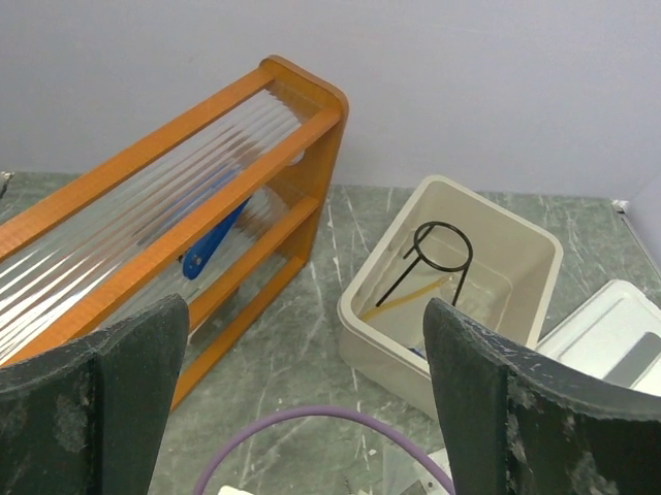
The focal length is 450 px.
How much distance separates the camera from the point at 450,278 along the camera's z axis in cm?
71.6

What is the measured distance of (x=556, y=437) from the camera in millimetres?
65

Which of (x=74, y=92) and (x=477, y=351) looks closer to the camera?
(x=477, y=351)

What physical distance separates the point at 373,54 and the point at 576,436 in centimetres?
62.6

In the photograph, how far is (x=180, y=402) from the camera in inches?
20.59

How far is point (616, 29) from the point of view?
0.622m

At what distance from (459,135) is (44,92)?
2.053ft

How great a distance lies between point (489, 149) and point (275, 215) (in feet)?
1.413

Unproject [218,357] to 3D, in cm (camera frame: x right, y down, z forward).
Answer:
(-14.1, 13.8, 55.6)

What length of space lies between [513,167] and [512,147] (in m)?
0.050

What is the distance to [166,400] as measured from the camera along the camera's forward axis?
0.417 ft

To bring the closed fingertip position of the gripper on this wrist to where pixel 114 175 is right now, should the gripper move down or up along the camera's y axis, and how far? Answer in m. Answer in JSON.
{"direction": "up", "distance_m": 0.074}

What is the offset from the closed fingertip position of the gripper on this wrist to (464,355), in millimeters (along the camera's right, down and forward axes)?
(40, 7, -43)

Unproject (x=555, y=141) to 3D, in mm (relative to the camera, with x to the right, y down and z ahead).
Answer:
(392, -185, 782)

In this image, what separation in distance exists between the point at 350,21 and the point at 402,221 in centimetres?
26.6

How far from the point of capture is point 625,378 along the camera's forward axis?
653 millimetres

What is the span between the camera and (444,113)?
708mm

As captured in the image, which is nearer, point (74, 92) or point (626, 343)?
point (74, 92)

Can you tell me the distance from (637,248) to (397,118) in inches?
21.41

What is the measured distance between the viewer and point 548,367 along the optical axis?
0.088 metres

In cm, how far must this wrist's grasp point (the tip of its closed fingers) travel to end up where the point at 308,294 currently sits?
51.3

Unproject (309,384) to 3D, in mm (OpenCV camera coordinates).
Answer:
(-28, 178, 579)

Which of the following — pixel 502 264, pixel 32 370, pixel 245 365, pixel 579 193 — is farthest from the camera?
pixel 579 193

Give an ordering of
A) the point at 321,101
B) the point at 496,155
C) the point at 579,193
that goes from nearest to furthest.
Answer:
the point at 321,101 → the point at 496,155 → the point at 579,193

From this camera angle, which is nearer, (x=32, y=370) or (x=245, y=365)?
(x=32, y=370)

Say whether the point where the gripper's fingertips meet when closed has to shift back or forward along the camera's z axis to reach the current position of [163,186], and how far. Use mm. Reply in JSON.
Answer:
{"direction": "forward", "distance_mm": 223}

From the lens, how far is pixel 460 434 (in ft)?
0.360
